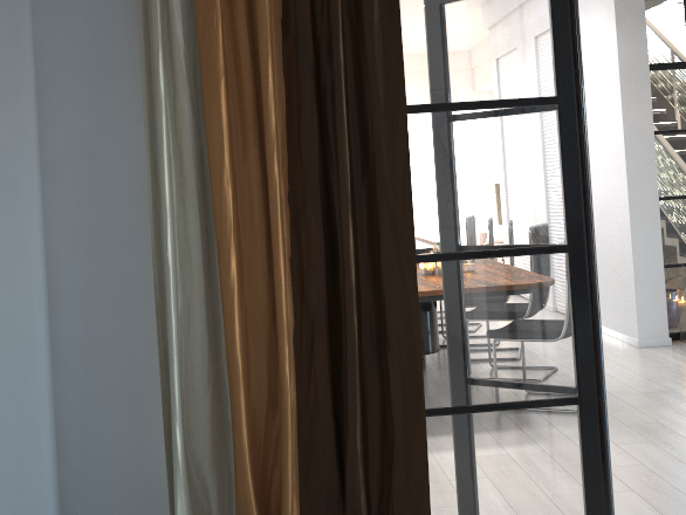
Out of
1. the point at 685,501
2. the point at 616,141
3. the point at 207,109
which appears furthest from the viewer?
the point at 616,141

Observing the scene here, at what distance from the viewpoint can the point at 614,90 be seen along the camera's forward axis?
7.96 m

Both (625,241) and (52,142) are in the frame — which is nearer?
(52,142)

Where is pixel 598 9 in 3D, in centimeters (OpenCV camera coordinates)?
(204, -197, 813)

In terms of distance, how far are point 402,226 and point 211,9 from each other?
89 centimetres

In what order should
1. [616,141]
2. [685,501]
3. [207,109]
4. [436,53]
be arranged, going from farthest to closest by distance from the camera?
[616,141] → [685,501] → [436,53] → [207,109]

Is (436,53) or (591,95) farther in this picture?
(591,95)

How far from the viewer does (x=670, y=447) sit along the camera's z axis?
202 inches

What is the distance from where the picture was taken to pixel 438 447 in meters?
3.61

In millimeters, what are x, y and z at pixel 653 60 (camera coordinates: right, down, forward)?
(2426, -1538, 8017)

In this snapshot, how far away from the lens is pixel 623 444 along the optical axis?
526 centimetres

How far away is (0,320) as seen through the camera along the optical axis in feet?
8.82

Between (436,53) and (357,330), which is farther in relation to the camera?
(436,53)

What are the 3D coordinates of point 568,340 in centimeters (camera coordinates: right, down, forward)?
(78, 28, 362)

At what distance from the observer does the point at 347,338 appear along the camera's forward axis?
318 centimetres

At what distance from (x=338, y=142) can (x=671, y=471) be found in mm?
2537

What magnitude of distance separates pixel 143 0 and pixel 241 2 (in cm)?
31

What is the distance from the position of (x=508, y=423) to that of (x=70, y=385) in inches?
57.8

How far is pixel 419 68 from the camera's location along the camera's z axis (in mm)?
3527

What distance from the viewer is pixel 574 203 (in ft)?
11.8

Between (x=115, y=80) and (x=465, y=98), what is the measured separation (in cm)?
118

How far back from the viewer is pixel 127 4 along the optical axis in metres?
3.22

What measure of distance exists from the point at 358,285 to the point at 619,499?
1854 mm
